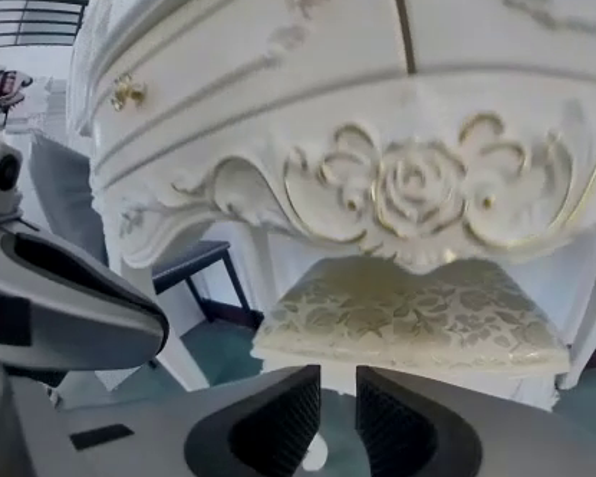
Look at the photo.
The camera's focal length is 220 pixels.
Of the surface at 234,253 and the table @ 421,105, nearest the camera position is the table @ 421,105.
From where the picture was taken, the surface at 467,398 is about 1.9 inches away.
The distance separating the surface at 234,253 and the surface at 510,237 is roughly 29.6 inches.
In this image, the depth of the surface at 467,216 is roughly 2.5 inches.
